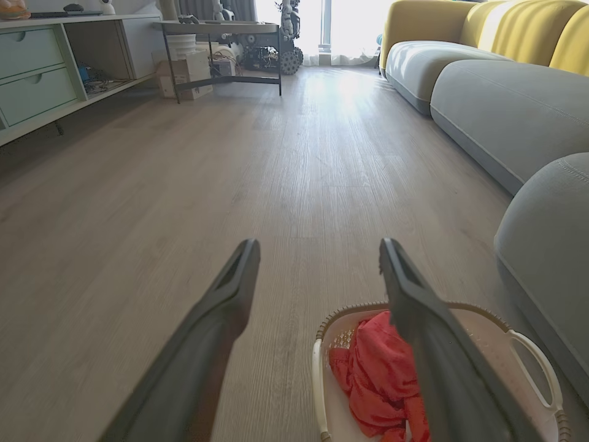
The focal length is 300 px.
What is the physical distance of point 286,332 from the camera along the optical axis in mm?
614

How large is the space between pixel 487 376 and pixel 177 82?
8.043ft

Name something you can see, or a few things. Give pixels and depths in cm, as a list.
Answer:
- basket (526, 350): 38.2 cm

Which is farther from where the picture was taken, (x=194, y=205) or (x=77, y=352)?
(x=194, y=205)

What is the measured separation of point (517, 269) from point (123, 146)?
1.655 m

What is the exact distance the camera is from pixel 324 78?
9.790 ft

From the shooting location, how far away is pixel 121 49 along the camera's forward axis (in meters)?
1.828

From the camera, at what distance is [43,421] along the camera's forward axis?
0.509 meters

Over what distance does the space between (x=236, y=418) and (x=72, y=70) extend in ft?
5.469

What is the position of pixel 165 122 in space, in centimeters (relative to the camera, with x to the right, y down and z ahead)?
(-74.5, -57.5, 180.2)

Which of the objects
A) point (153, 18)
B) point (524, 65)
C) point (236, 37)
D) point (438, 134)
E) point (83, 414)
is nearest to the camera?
point (83, 414)

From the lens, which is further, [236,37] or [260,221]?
[236,37]

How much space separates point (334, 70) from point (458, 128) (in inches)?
98.30

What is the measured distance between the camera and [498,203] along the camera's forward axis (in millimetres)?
963

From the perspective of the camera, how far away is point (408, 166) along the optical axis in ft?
4.021

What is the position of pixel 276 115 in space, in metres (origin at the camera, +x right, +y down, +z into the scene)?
(-0.114, -0.662, 1.883)

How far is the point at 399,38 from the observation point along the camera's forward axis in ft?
8.518

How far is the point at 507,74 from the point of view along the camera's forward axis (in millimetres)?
1081
